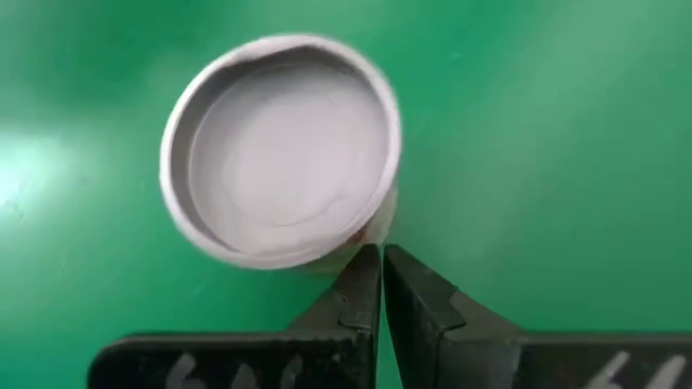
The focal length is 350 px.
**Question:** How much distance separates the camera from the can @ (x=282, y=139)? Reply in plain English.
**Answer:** Along the camera's viewing axis, the can @ (x=282, y=139) is 10 centimetres out.

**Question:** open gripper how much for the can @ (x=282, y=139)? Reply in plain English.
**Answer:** The span of the can @ (x=282, y=139) from edge to edge is 7 centimetres.

